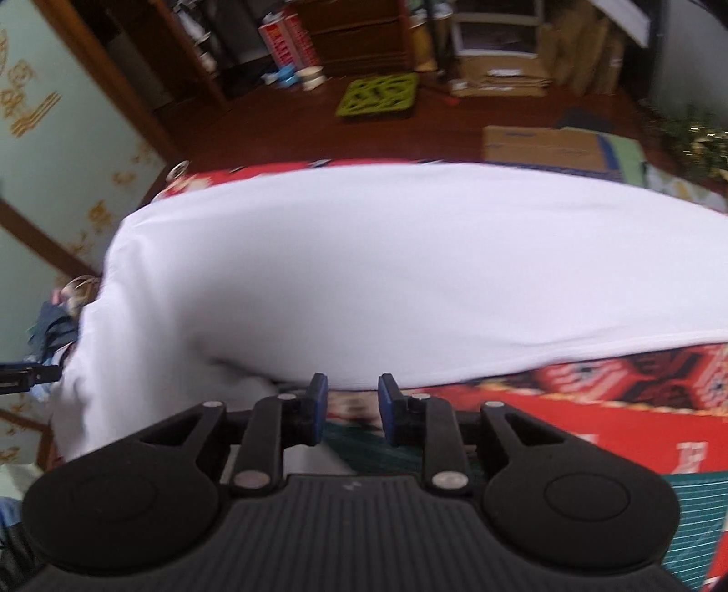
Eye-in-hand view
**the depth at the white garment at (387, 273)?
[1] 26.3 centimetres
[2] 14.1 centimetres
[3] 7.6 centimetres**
1

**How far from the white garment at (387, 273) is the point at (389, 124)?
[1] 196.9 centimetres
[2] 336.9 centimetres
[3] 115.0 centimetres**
3

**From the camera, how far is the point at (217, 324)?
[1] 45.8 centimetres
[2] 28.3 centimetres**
2

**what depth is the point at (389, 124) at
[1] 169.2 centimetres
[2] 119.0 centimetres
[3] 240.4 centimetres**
2

